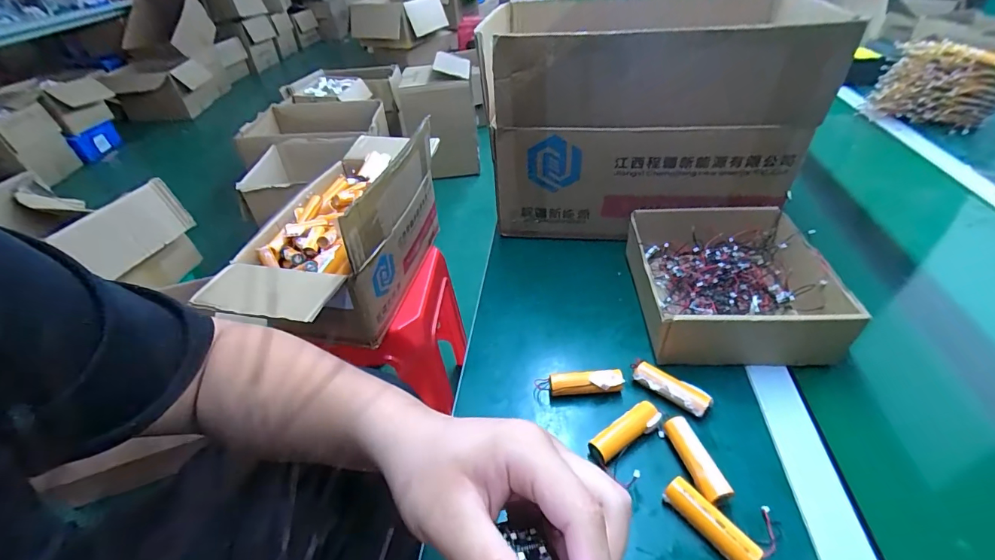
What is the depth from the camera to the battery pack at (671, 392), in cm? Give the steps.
Edge pixels: (631, 365), (708, 408)
Actual size parallel to the image plane: about 8.6 cm
Size in the image = sqrt((708 - 631)^2 + (408 - 365)^2) = 88 px
Focal length: about 420 px
Distance from the camera = focal length * actual size / size in the image = 420 * 8.6 / 88 = 41.0 cm
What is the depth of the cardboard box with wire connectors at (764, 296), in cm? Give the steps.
Edge pixels: (641, 311), (868, 311)
Actual size parallel to the image plane: about 26.3 cm
Size in the image = 868 - 641 = 227 px
Distance from the camera = focal length * actual size / size in the image = 420 * 26.3 / 227 = 48.7 cm
